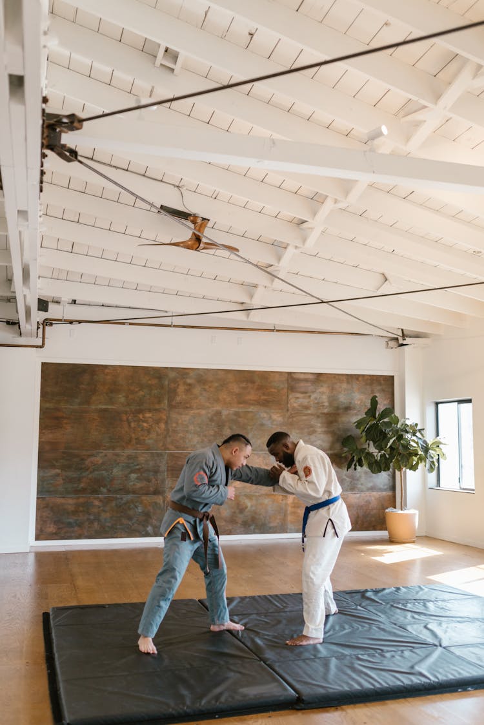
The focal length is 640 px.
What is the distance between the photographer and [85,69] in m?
4.47

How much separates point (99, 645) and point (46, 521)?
4.50m

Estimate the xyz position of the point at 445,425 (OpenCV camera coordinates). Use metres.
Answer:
(3.20, 0.98, 9.98)

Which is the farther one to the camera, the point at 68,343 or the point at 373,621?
the point at 68,343

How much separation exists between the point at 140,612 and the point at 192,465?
1.61 metres

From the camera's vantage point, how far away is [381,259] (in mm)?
7039

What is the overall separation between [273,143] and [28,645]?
3.74 meters

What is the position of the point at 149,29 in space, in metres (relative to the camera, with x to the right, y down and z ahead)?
(-0.56, -2.01, 3.84)

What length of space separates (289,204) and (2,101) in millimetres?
3485

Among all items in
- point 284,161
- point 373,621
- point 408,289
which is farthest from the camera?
point 408,289

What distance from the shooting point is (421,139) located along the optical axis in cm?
455

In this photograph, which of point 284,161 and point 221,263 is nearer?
point 284,161

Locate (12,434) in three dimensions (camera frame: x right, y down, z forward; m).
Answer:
(-3.05, 0.95, 8.44)

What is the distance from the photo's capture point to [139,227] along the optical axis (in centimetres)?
634

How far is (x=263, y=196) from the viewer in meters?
5.70

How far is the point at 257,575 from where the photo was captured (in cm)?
690

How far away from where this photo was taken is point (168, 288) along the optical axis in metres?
7.97

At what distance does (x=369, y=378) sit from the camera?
10172mm

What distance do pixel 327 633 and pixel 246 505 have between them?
4.76m

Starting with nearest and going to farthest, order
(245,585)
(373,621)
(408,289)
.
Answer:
1. (373,621)
2. (245,585)
3. (408,289)

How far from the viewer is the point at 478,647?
435cm

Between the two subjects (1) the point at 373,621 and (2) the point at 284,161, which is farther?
(1) the point at 373,621

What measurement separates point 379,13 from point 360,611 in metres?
4.40
